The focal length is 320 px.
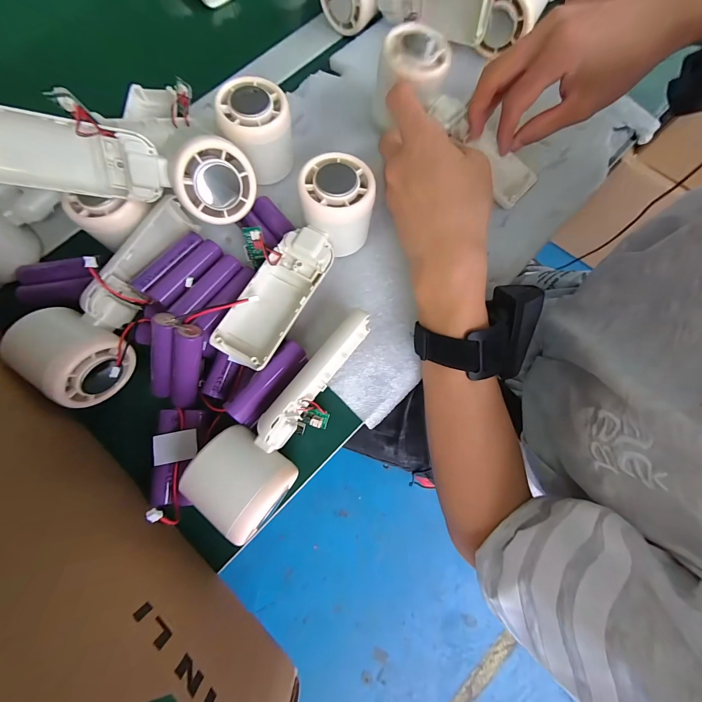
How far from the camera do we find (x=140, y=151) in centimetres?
20.9

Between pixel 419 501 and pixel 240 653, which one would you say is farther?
pixel 419 501

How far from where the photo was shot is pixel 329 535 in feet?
3.003

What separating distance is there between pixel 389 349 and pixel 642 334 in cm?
16.8

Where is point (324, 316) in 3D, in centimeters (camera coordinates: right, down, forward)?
(-2.2, -2.8, 26.0)

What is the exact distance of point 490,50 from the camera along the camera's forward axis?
0.312 meters

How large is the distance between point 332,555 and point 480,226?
0.970m

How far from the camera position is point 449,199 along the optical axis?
0.201 metres

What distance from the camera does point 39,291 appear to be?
256mm

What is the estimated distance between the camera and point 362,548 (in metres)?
0.900

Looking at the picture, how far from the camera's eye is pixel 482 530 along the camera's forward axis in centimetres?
23.0

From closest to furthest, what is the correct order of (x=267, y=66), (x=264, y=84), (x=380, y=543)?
(x=264, y=84) < (x=267, y=66) < (x=380, y=543)

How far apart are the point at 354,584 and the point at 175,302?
0.940 metres

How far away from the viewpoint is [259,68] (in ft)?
1.085

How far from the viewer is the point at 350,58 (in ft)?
1.048

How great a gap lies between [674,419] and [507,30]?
357mm

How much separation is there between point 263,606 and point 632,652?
973 millimetres

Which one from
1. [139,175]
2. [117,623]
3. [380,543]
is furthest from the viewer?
[380,543]

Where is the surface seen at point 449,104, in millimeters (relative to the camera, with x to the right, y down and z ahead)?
(84, -211, 272)

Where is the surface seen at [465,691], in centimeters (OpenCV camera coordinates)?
(29.0, 86.5, 80.8)

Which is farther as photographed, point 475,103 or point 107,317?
point 475,103

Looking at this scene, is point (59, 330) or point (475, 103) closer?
point (59, 330)

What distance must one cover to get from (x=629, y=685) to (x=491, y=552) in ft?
0.267
